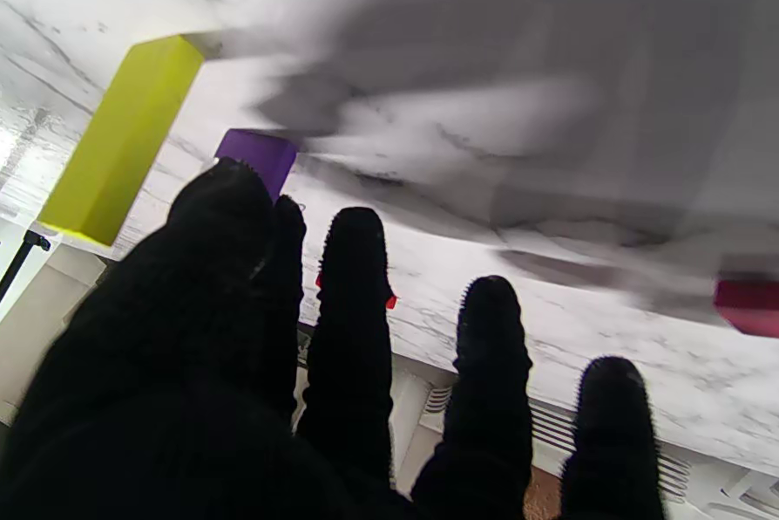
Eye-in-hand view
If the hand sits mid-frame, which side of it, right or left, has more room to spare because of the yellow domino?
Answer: Right.
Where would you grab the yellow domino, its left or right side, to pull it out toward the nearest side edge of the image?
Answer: Left.
